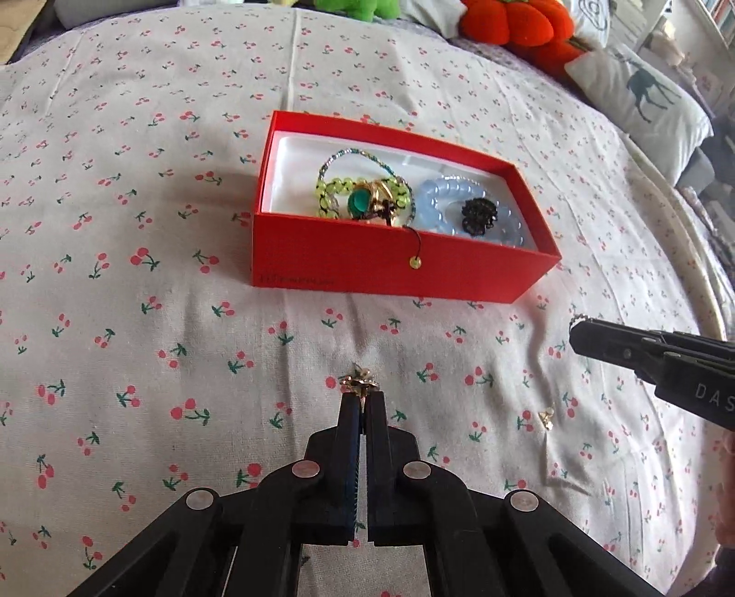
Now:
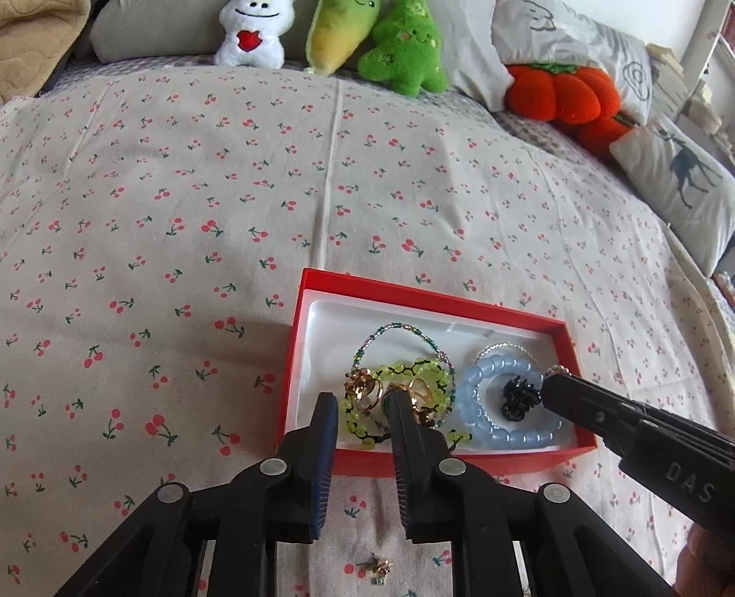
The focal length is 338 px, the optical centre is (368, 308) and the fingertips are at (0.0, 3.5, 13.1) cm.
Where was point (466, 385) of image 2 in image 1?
[425, 197]
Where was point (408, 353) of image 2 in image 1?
[368, 173]
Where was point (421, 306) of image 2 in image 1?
[377, 141]
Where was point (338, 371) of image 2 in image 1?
[306, 187]
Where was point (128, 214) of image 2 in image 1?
[112, 118]
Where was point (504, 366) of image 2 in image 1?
[459, 190]
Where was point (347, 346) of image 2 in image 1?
[314, 170]
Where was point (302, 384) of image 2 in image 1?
[274, 190]
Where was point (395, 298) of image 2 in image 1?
[354, 134]
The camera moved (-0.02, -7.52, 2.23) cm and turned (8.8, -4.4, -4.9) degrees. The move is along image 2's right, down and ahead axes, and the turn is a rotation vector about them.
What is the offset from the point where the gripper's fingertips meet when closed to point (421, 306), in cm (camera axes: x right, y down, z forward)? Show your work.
Match in image 1: (377, 141)
Lens distortion: too large to triangulate
Depth by eye ~ 19.3 cm
Right of the camera = (x - centre x) * depth / focal length = (421 - 368) * 19.3 / 338 = 3.0 cm
Down from the camera = (y - centre y) * depth / focal length = (306 - 308) * 19.3 / 338 = -0.1 cm
Offset = (right, down, depth) - fingertips = (3.0, -0.1, 19.3) - (0.0, 3.5, 13.1) = (3.0, -3.6, 6.2) cm
Would the fingertips close on that exact spot? no
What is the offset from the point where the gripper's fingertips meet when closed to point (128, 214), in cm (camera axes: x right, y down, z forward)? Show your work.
Match in image 1: (112, 118)
Lens distortion: too large to triangulate
Depth by eye ~ 21.8 cm
Right of the camera ~ -19.7 cm
Down from the camera ~ -7.8 cm
Offset = (right, down, depth) - fingertips = (-19.7, -7.8, 21.8) - (0.0, 3.5, 13.1) = (-19.7, -11.3, 8.7) cm
Would the fingertips close on that exact spot? no
